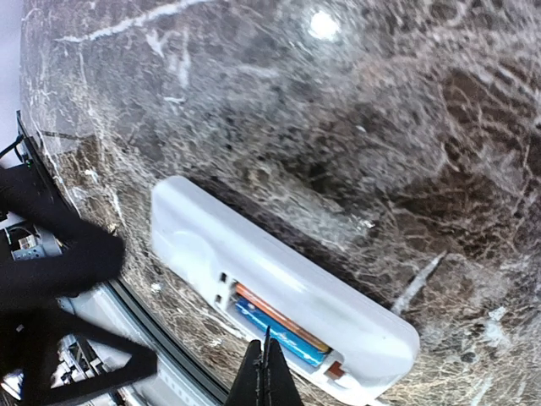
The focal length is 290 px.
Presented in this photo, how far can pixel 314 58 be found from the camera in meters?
0.083

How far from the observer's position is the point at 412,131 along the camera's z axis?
0.073m

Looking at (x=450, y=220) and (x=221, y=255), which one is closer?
(x=450, y=220)

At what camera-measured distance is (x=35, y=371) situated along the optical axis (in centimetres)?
9.1

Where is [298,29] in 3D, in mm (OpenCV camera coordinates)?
(12, -57, 82)

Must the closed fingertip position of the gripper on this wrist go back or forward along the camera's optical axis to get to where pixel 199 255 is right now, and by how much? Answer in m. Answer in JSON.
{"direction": "forward", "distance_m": 0.022}

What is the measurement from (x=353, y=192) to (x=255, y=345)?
0.059 m

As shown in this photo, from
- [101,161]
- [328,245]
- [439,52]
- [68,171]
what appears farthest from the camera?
[68,171]

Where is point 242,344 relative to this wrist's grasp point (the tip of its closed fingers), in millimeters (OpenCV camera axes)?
(-12, 31, 63)

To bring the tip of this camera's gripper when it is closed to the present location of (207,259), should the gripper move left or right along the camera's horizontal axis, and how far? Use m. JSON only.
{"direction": "left", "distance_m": 0.022}

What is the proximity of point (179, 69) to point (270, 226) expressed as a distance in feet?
0.265

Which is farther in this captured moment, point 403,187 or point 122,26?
point 122,26

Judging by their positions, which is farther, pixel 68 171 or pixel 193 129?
pixel 68 171

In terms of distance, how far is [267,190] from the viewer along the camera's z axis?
0.363 ft

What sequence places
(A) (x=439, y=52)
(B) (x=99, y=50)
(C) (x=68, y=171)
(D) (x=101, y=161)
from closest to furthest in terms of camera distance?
(A) (x=439, y=52) → (B) (x=99, y=50) → (D) (x=101, y=161) → (C) (x=68, y=171)

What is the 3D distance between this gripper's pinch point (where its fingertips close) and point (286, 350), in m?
0.015

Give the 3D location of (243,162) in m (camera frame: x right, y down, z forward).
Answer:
(-0.008, -0.016, 0.114)

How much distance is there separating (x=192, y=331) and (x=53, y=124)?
26.7cm

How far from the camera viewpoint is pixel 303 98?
90mm

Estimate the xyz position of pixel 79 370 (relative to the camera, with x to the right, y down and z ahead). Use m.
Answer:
(-1.872, 1.710, 2.214)

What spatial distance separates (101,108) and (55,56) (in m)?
0.134

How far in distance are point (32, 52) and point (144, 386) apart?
1.698 ft

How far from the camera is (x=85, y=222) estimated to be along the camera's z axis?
7.7 centimetres

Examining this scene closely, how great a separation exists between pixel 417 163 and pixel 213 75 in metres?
0.083

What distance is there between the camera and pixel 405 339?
0.262 ft

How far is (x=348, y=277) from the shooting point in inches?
3.96

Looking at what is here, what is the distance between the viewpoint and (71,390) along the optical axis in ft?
0.309
